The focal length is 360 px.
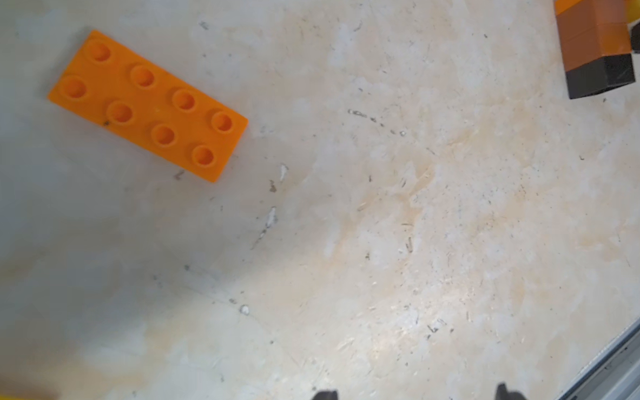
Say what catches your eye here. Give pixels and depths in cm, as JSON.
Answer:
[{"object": "long orange brick", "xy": [146, 106], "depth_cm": 16.9}]

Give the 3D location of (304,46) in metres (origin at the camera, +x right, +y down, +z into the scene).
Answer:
(-0.006, -0.073, 0.192)

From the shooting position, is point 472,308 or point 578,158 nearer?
point 472,308

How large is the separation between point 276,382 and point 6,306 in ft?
0.349

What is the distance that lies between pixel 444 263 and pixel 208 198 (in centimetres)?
13.1

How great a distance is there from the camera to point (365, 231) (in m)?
0.198

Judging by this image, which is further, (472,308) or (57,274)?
(472,308)

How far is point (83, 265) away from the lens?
17.3cm

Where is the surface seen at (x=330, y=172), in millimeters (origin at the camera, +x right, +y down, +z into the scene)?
(7, -13, 194)

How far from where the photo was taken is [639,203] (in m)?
0.246

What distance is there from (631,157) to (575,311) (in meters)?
0.129

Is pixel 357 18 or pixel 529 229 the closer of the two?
pixel 357 18

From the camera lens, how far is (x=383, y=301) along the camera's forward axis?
19.9cm

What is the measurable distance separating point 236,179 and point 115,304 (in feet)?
0.220

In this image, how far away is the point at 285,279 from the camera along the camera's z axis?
18.9 cm

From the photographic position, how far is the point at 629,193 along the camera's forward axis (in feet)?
0.800

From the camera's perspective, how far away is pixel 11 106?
0.556ft

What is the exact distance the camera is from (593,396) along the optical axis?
0.762 ft
